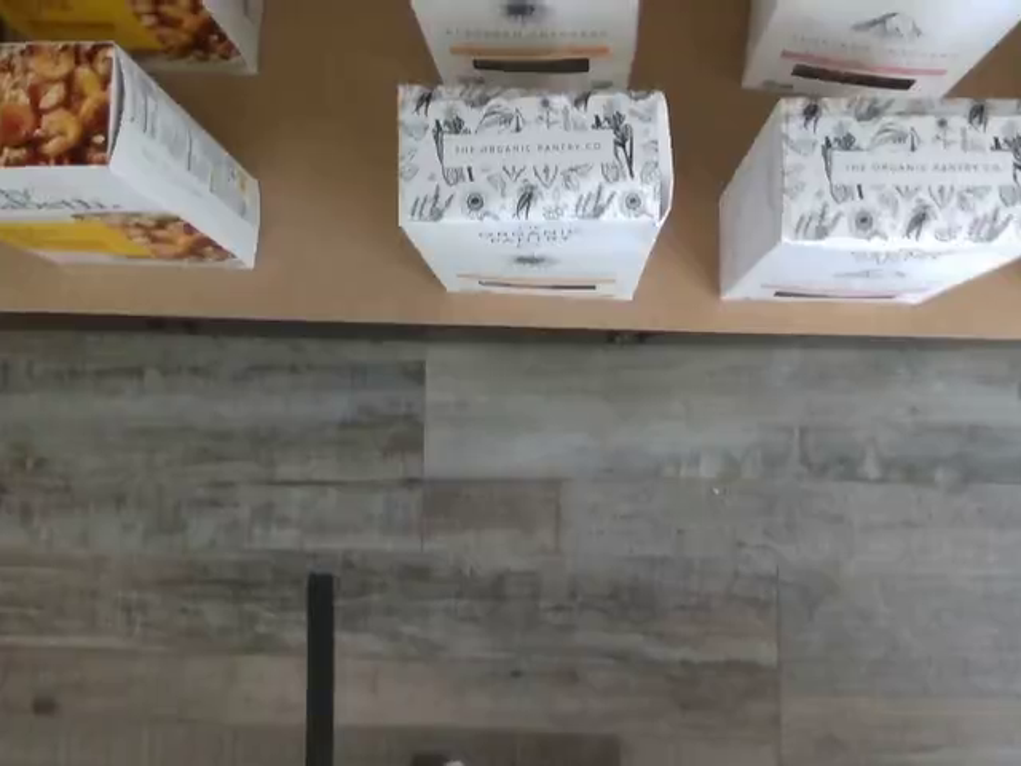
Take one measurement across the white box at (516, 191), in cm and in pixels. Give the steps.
Actual span ≈ 12.3 cm
Edge pixels: (399, 187), (670, 197)
Span in pixels = √((670 − 399)² + (197 − 187)²) = 271 px
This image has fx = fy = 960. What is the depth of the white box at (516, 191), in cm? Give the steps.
Distance = focal length × actual span / span in pixels = 960 × 12.3 / 271 = 43.6 cm
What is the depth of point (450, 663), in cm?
67.0
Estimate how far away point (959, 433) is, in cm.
66.4
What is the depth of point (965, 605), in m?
0.654
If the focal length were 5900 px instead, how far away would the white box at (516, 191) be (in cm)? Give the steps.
Distance = focal length × actual span / span in pixels = 5900 × 12.3 / 271 = 267.8 cm
